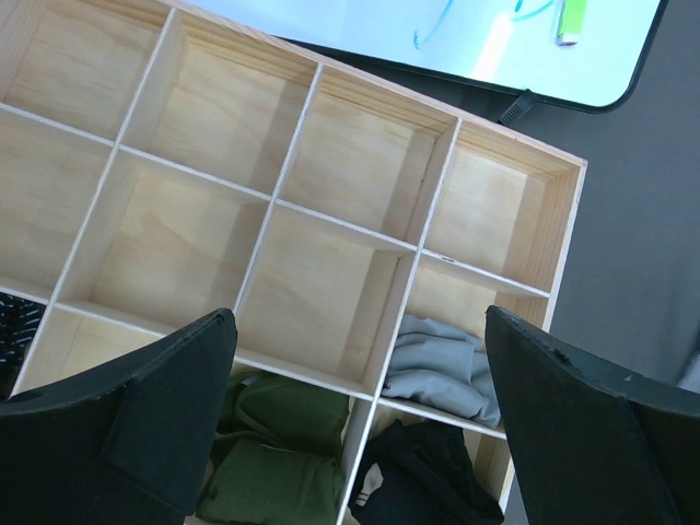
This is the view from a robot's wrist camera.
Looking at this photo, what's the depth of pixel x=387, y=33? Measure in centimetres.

approx. 32.1 cm

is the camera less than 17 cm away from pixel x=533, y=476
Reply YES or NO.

YES

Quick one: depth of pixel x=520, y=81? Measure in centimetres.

approx. 32.0 cm

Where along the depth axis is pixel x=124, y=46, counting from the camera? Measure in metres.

approx. 0.332 m

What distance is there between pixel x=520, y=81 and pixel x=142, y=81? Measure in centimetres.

approx. 27.2 cm

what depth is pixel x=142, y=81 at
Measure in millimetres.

approx. 290 mm

